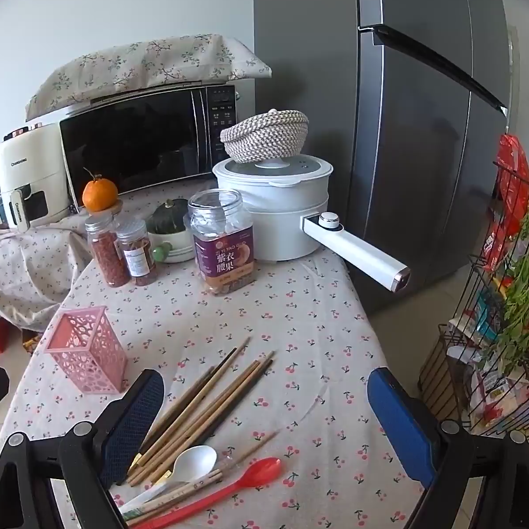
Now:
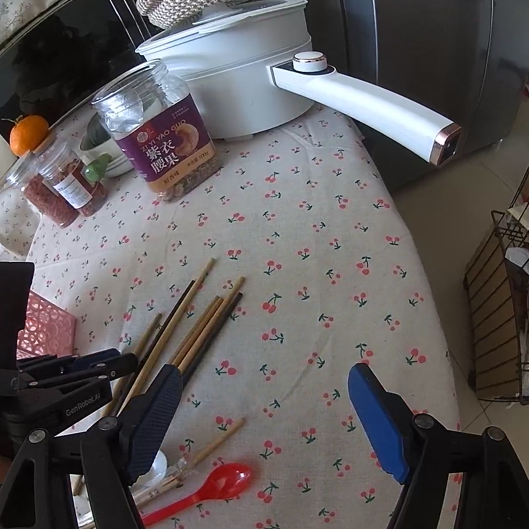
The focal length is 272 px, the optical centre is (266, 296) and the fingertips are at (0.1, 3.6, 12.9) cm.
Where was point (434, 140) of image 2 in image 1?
[393, 277]
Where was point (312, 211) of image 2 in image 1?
[317, 318]
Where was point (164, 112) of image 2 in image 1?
[237, 233]
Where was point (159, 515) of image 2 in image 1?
[201, 504]
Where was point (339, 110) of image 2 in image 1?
[339, 254]
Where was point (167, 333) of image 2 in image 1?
[215, 378]
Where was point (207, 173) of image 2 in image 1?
[246, 282]
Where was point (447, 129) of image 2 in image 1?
[402, 271]
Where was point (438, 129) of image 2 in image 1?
[397, 271]
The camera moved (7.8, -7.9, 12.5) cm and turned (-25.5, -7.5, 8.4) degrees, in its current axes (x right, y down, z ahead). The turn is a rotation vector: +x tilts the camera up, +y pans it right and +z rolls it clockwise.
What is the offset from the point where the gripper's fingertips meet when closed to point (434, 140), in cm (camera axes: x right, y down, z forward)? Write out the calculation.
Same point in image 1: (393, 277)
Lens distortion: too large to triangulate
Estimated depth ≈ 14.5 cm
Right of the camera ≈ 12.1 cm
Down from the camera ≈ -11.3 cm
Offset = (right, down, depth) - fingertips = (12.1, -11.3, 14.5) - (0.1, 3.6, 12.9) = (12.0, -14.9, 1.6) cm
Between the fingers? no
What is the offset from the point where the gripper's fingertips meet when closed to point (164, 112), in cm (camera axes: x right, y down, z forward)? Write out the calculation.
Same point in image 1: (237, 233)
Lens distortion: too large to triangulate
Estimated depth ≈ 21.1 cm
Right of the camera ≈ -10.2 cm
Down from the camera ≈ -18.4 cm
Offset = (right, down, depth) - fingertips = (-10.2, -18.4, 21.1) - (0.1, 3.6, 12.9) = (-10.3, -22.0, 8.2) cm
Between the fingers? no
